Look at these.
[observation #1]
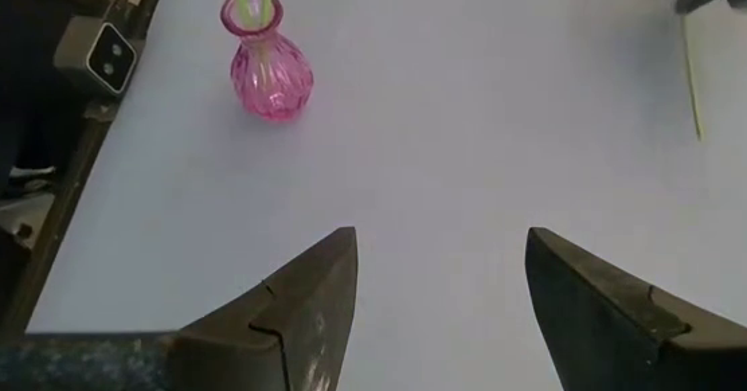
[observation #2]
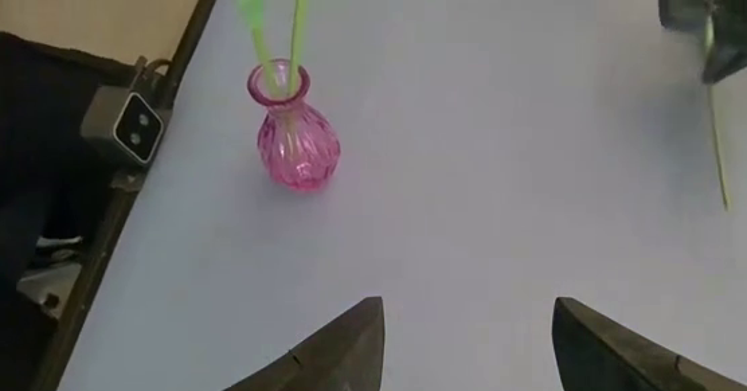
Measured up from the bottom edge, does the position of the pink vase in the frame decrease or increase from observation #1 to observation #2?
Decrease.

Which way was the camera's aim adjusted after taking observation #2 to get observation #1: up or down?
Down.

